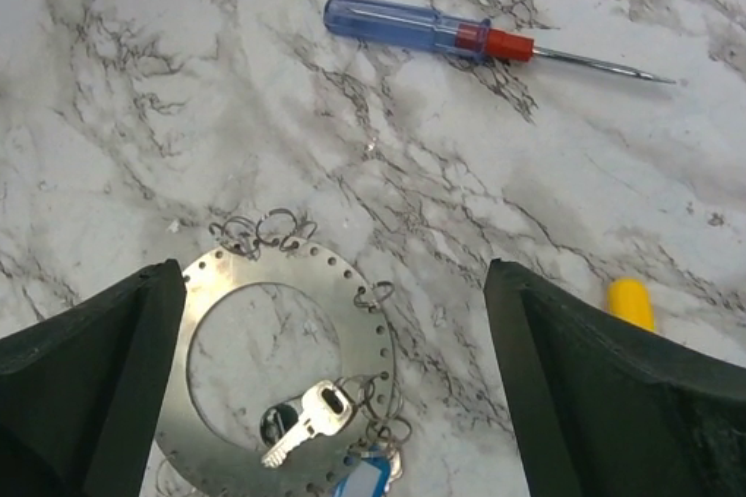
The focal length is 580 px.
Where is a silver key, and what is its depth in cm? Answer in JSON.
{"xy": [328, 408], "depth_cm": 29.0}
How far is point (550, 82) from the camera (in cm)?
31.4
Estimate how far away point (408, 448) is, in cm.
28.3
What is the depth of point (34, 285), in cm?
34.3
